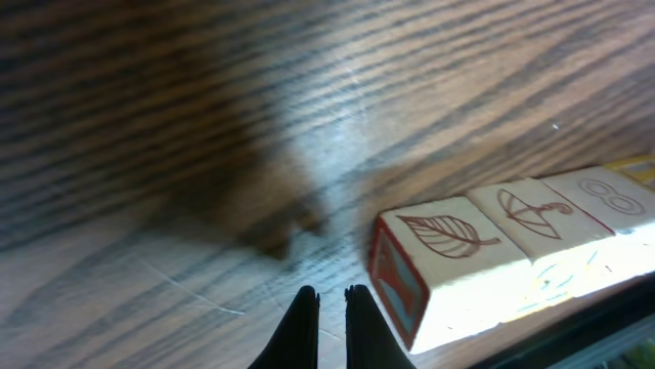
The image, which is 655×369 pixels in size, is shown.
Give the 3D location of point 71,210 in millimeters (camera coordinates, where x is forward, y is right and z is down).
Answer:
(68, -53, 5)

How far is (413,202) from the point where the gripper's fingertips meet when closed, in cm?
4.0

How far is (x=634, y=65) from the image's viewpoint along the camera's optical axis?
0.10m

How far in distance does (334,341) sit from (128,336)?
7.6cm

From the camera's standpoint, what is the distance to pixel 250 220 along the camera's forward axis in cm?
8.4

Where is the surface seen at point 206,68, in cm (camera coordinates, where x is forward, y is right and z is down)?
(6.0, -2.2, -2.1)

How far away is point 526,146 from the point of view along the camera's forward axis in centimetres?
10.2

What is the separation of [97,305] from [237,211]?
45 mm

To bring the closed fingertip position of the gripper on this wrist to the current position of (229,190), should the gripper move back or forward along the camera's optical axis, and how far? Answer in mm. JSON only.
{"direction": "back", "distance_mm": 18}

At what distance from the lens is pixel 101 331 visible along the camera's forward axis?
0.297ft

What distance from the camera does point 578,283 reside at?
10.0 centimetres

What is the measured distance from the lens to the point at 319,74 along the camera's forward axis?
0.07 metres

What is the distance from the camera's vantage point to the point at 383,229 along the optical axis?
0.10 meters

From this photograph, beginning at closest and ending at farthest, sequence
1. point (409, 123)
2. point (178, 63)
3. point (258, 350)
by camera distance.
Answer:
point (178, 63) → point (409, 123) → point (258, 350)

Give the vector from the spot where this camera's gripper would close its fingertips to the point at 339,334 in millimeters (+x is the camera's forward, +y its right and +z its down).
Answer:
(39, 5, 27)

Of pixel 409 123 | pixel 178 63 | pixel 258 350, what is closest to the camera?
pixel 178 63

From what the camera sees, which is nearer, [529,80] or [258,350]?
[529,80]

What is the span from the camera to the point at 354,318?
0.244 feet

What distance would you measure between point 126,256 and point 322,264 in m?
0.05

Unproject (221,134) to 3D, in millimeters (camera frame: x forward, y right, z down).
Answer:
(69, -22, -10)

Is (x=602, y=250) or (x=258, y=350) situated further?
(x=258, y=350)

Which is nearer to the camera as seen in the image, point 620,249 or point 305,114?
point 305,114

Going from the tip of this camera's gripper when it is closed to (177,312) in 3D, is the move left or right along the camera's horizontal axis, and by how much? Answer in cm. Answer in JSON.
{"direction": "left", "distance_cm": 4.3}

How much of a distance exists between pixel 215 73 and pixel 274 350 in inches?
2.05

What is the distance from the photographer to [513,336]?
208mm

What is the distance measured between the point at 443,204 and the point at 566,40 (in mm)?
53

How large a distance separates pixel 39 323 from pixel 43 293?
0.01m
